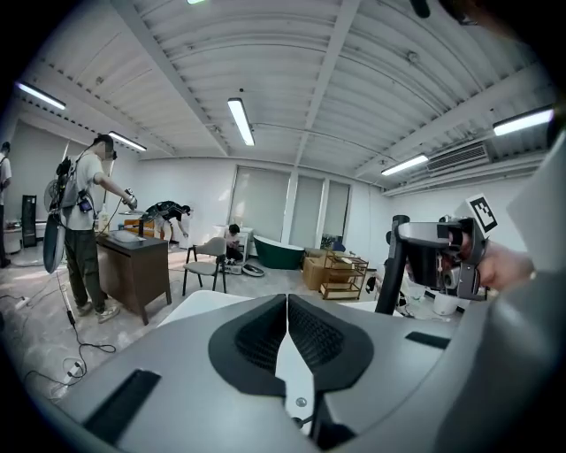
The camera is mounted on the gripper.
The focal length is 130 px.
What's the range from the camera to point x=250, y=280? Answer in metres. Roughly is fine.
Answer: Somewhere near 2.25 metres.
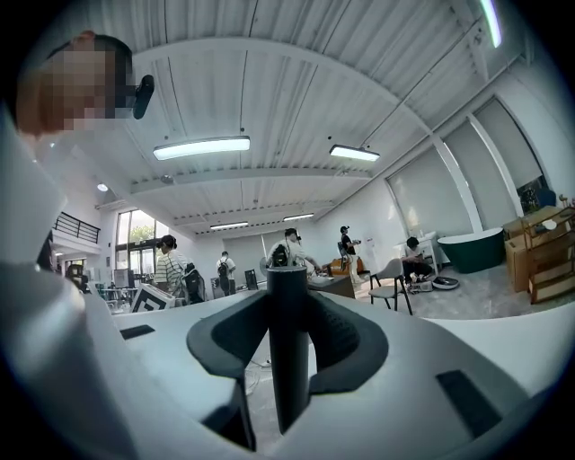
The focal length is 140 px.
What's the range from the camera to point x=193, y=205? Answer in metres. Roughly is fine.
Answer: Somewhere near 3.11 metres.
